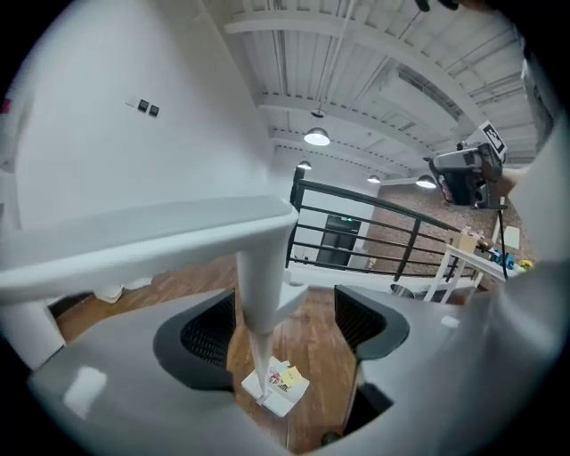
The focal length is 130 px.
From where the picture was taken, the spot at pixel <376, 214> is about 6.064 m away.
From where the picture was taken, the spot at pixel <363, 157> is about 4.126 m away.
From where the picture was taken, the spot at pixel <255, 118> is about 2.567 m away.
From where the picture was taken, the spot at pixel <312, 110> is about 2.013 m away.
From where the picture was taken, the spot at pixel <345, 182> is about 5.903 m away.
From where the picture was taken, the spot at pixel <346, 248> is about 6.959 m away.
